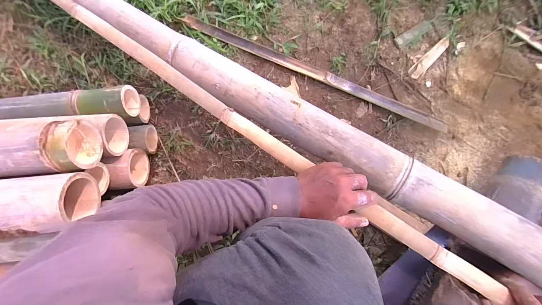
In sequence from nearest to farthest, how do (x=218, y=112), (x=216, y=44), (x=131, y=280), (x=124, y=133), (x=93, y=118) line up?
(x=131, y=280) < (x=218, y=112) < (x=93, y=118) < (x=124, y=133) < (x=216, y=44)

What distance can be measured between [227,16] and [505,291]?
35.19 inches

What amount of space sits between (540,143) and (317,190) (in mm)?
828

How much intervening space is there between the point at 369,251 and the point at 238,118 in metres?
0.478

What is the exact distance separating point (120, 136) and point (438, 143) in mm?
839

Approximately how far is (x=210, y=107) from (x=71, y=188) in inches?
9.85

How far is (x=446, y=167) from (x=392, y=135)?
0.170 metres

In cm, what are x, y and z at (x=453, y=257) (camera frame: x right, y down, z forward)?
(27.6, 15.8, 36.0)

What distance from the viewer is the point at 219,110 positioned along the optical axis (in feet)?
1.418

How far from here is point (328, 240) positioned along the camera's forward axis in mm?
233

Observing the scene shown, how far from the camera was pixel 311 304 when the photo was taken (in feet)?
0.630

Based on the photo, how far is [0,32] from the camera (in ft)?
2.436

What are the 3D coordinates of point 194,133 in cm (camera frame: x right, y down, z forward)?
(-21.5, -5.3, 66.9)

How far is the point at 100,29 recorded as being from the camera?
506 millimetres

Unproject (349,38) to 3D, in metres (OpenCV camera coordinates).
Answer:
(0.248, -0.358, 0.752)

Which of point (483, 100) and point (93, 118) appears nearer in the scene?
point (93, 118)

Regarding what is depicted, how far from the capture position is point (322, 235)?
24.1 centimetres

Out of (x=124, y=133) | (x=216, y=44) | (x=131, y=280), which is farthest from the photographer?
(x=216, y=44)

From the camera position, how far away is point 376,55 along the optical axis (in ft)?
2.400

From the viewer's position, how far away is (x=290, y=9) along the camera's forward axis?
2.497ft

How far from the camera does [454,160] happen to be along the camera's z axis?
0.678 meters

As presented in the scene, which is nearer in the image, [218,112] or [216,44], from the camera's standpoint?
[218,112]
